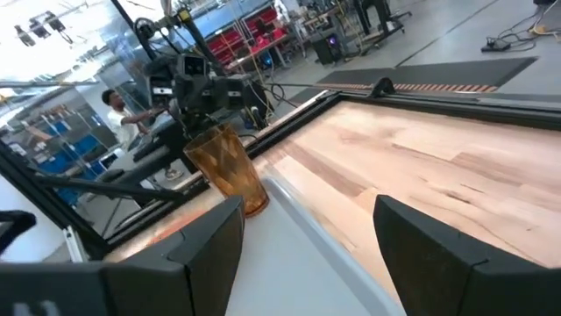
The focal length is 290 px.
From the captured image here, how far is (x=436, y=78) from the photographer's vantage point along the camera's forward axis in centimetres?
277.6

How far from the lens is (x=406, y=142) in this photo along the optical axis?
470 mm

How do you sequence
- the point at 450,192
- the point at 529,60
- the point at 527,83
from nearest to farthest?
the point at 450,192, the point at 527,83, the point at 529,60

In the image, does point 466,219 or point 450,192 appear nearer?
point 466,219

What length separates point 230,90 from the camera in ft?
1.93

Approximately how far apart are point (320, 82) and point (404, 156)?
168.41 inches

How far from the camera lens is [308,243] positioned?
0.38m

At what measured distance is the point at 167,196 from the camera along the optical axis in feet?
2.31

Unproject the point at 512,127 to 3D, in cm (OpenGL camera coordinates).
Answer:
(31.0, 4.4, -37.9)

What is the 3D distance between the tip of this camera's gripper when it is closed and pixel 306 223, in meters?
0.29

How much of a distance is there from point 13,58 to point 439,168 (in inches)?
222.61

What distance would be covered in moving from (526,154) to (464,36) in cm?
380.8

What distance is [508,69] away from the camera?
2264 mm

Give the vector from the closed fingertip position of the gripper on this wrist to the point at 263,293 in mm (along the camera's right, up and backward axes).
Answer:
(-33, -143, -235)

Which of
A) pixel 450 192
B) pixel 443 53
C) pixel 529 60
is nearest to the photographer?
pixel 450 192

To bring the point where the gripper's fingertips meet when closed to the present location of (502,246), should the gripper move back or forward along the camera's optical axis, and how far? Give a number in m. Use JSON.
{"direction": "forward", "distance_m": 0.148}

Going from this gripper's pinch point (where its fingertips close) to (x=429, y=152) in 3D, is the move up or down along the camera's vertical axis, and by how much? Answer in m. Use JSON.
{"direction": "up", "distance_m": 0.030}

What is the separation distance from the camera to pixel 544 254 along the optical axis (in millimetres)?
236

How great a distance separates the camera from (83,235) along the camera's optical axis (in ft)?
2.19

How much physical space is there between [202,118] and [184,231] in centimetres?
62.1

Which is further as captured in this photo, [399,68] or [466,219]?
[399,68]

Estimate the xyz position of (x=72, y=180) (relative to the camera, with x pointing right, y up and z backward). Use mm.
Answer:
(-465, -45, -624)

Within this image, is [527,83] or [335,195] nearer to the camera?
[335,195]

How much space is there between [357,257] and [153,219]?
0.56 m

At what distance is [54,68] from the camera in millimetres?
4266

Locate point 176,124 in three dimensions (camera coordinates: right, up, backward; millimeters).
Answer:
(-392, 134, -1056)

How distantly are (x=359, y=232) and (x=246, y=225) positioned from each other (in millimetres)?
210
